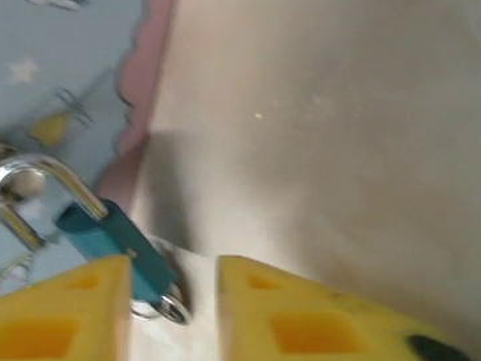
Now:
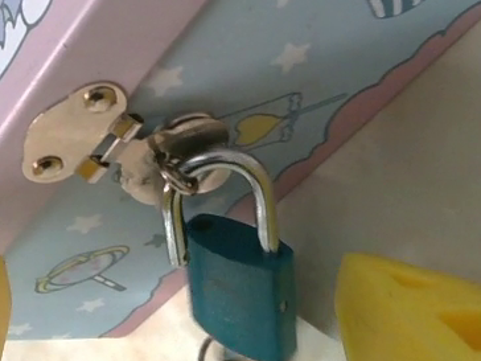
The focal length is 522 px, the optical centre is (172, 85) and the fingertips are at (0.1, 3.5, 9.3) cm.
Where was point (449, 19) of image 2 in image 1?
out of view
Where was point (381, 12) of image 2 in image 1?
[73, 5]
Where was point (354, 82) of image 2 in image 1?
[107, 57]
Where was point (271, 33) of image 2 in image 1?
out of view
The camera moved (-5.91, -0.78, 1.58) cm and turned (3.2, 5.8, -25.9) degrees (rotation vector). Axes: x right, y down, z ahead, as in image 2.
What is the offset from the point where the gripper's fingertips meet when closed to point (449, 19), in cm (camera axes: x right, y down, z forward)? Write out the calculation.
In image 1: out of view, so can't triangulate
Depth ≈ 9.8 cm
Right of the camera = (x − centre x) × depth ÷ focal length = (449 − 172) × 9.8 ÷ 522 = 5.2 cm
Down from the camera = (y − centre y) × depth ÷ focal length = (19 − 85) × 9.8 ÷ 522 = -1.2 cm
Offset = (right, down, depth) − fingertips = (5.2, -1.2, 9.8) − (0.1, 3.5, 9.3) = (5.1, -4.7, 0.5) cm
Between the fingers? no
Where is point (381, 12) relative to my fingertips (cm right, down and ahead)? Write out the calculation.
In image 1: (73, 5)
Lens distortion: small
With the camera's turn undone = (73, 5) rotated by (-3.2, -5.8, 25.9) degrees = (59, -15)
Shift in x = 59 − 381 = -322 px
Pixels from centre = 59 − 172 = -113 px
Depth = (focal length × move right − pixels from centre × move ahead) ÷ shift = (522 × (-5.91) − (-113) × 1.58) ÷ (-322) = (-3085.02 − (-178.54)) ÷ (-322) = -2906.48 ÷ (-322) = 9.0 cm
Right of the camera = (x − centre x) × depth ÷ focal length = (381 − 172) × 9.0 ÷ 522 = 3.6 cm
Down from the camera = (y − centre y) × depth ÷ focal length = (12 − 85) × 9.0 ÷ 522 = -1.3 cm
Offset = (right, down, depth) − fingertips = (3.6, -1.3, 9.0) − (0.1, 3.5, 9.3) = (3.5, -4.8, -0.3) cm
Between the fingers? no
